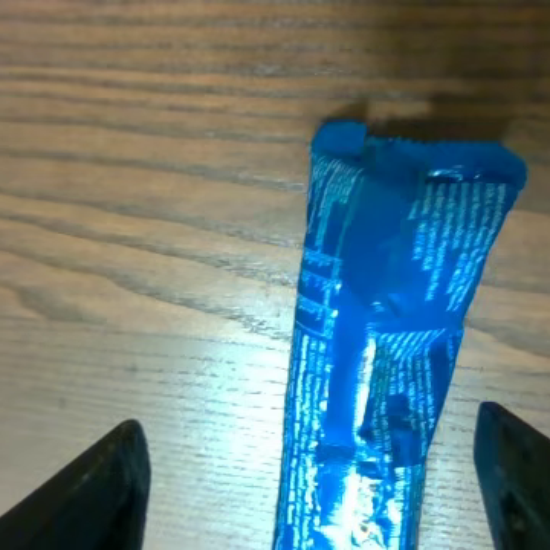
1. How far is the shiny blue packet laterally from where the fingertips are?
Right: 1.1 inches
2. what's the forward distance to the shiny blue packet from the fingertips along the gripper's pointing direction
1.6 inches
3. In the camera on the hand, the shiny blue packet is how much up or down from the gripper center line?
Up: 1.5 inches
